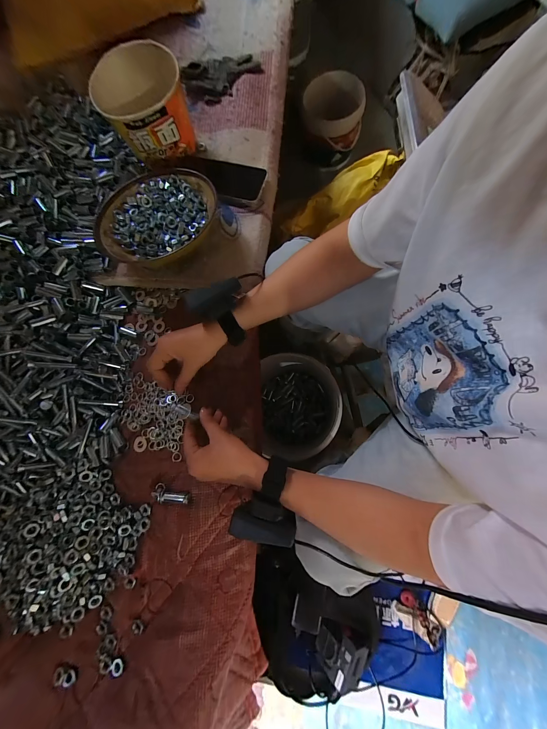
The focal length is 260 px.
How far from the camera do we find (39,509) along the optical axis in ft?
1.147

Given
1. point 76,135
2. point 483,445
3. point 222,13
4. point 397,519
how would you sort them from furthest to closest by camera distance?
point 222,13, point 76,135, point 397,519, point 483,445

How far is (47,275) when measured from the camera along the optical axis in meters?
0.411

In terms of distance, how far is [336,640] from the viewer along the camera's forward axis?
44.8cm

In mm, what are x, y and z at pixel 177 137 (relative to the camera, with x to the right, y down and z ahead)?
(-163, -387, 435)

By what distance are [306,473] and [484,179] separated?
31.3 cm

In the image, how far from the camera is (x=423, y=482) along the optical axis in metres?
0.333

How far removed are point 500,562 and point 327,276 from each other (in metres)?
0.311

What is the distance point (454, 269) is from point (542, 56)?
0.117 metres

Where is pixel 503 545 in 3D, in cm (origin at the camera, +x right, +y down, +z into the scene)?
(17.3, 13.6, 19.2)

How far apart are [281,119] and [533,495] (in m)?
0.698

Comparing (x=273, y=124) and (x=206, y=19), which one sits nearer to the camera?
(x=273, y=124)

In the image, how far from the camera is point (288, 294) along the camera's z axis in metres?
0.337

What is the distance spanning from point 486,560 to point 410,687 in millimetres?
523

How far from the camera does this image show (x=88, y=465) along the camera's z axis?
1.234 ft

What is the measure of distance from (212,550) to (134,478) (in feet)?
0.496

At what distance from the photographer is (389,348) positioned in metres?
0.384

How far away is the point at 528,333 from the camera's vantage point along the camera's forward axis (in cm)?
19.3

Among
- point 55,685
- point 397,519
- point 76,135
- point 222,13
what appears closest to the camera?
point 397,519

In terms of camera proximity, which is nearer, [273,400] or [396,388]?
[396,388]

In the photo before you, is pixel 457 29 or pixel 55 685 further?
pixel 457 29

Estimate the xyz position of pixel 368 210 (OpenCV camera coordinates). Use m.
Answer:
(0.101, -0.164, 0.272)

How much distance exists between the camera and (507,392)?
202 millimetres
